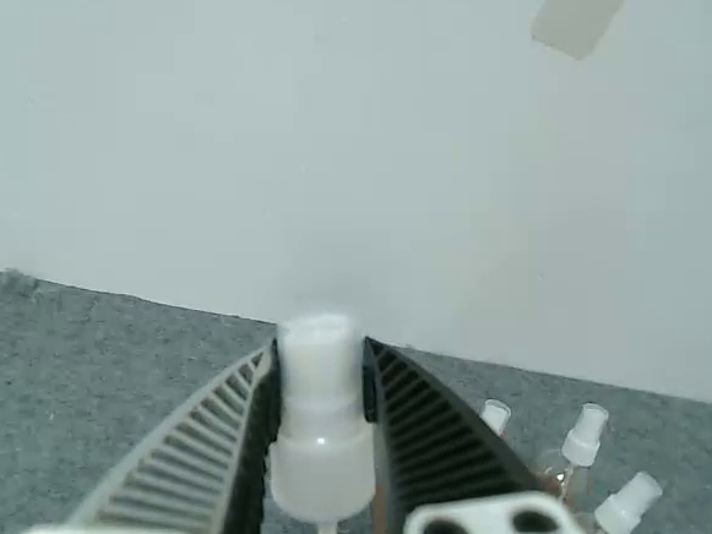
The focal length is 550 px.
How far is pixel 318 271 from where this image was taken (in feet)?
1.741

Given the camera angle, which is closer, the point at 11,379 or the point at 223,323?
the point at 11,379

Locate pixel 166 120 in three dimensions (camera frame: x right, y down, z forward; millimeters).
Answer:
(-154, -119, 449)

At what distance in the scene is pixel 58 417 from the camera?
0.390 metres

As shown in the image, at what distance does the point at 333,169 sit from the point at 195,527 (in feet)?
1.386

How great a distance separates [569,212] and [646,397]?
0.267 metres

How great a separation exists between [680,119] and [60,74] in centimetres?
50.3

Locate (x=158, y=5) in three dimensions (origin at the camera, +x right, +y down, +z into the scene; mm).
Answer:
(-144, -190, 406)

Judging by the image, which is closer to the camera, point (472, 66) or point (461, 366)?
point (472, 66)

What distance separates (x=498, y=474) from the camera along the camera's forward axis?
8.5 cm

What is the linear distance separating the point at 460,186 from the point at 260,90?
0.191 metres

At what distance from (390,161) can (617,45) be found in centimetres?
19.5

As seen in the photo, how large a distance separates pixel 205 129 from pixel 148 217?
0.320 ft

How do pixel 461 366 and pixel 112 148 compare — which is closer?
pixel 112 148

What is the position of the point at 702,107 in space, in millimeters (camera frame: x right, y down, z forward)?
(288, -133, 464)

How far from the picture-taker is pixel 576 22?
424 mm

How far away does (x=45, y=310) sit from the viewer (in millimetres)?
463

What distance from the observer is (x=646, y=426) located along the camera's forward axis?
1.972ft

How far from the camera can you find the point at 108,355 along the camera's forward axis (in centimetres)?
44.4

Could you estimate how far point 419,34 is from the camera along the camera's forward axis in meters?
0.423

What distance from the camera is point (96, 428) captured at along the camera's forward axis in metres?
0.393
